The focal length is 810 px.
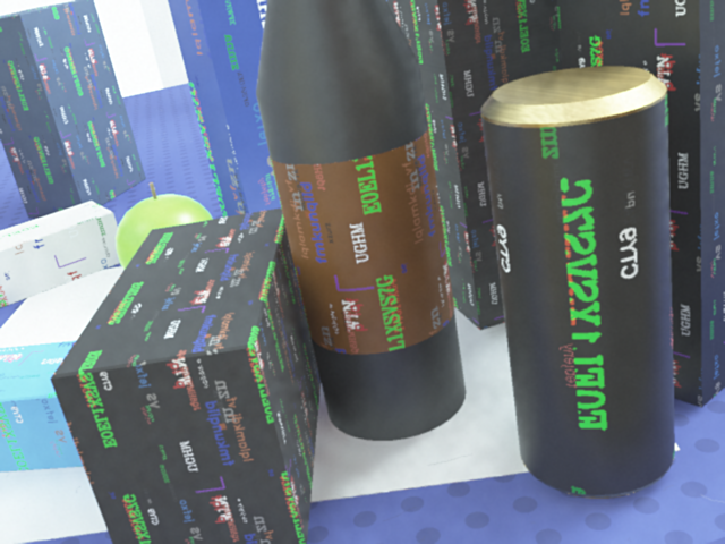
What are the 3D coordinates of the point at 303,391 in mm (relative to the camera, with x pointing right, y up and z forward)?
(-23, -47, 314)

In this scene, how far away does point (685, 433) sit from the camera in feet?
0.959

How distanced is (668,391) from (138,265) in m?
0.201

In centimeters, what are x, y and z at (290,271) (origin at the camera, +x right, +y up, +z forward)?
(-3.0, 0.0, 33.1)

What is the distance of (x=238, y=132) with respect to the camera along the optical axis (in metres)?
0.480

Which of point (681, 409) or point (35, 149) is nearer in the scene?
point (681, 409)

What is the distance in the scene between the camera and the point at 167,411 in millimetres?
249

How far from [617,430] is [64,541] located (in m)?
0.202

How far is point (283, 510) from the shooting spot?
10.39 inches

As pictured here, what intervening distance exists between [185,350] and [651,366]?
143 mm

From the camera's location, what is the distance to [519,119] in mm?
222

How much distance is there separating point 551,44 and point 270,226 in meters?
0.144

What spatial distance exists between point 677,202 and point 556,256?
7.1cm

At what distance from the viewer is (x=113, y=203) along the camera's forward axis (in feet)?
2.339

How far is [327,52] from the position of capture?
0.864 ft

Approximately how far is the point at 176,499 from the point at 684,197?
0.648 ft

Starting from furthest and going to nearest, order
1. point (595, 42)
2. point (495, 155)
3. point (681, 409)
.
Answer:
point (681, 409) > point (595, 42) > point (495, 155)

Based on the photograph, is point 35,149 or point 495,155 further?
point 35,149

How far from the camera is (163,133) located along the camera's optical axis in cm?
96.1

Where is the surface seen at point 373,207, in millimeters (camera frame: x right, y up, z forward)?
(4, 22, 280)

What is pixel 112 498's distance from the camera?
262 millimetres

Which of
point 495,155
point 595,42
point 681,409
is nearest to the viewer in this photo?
point 495,155

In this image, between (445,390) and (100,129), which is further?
(100,129)
